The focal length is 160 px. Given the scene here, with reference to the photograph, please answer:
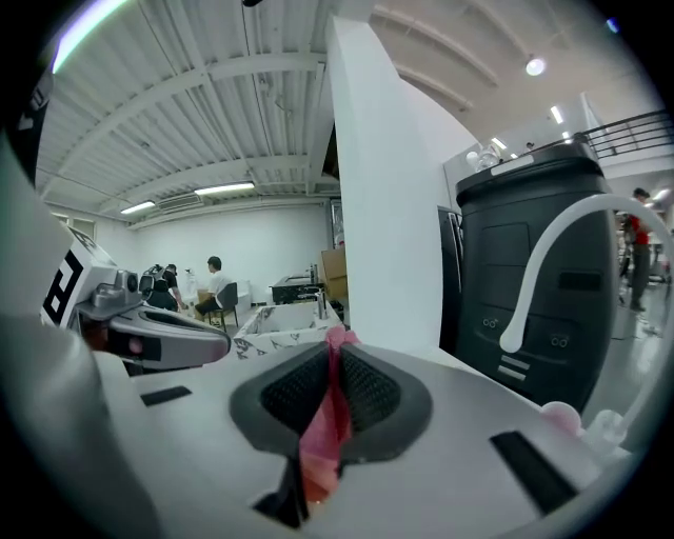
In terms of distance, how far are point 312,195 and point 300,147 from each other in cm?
139.9

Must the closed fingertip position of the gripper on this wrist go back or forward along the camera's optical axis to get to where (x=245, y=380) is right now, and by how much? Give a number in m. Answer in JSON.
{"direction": "back", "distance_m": 0.056}

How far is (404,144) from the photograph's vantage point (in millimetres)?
382

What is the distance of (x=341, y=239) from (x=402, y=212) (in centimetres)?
183.9

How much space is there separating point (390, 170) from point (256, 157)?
290.7cm

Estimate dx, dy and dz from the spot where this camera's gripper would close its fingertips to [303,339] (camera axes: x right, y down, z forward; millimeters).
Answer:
(-127, 237, 481)

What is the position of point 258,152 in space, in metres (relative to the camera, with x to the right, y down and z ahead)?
(-1.301, -1.872, 2.122)

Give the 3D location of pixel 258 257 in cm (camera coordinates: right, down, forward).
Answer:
(-191.5, -20.9, 360.6)

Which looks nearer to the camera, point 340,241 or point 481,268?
point 481,268

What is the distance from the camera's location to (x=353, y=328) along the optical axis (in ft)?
1.846

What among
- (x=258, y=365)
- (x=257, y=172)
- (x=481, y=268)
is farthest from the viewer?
(x=257, y=172)

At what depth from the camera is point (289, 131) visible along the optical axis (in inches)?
70.00

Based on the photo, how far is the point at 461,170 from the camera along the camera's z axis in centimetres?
133.4

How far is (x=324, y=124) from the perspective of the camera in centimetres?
150.7

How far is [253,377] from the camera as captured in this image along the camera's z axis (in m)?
0.053

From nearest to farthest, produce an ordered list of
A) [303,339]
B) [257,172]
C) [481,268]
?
[481,268] < [303,339] < [257,172]

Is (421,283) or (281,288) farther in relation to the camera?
(281,288)

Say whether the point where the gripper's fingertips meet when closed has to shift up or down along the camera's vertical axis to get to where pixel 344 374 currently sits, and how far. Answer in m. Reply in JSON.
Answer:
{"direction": "down", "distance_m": 0.020}

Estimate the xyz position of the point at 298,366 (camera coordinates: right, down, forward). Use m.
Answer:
(-0.020, 0.052, 0.072)

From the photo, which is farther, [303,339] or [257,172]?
[257,172]

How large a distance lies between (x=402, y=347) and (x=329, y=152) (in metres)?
2.814

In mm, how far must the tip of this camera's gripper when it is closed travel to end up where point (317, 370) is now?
22

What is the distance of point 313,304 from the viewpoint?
100.2cm

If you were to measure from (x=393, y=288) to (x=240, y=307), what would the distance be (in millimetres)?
3566

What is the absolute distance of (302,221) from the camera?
382.6 cm

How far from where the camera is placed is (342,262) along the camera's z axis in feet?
4.778

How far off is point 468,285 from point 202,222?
194.38 inches
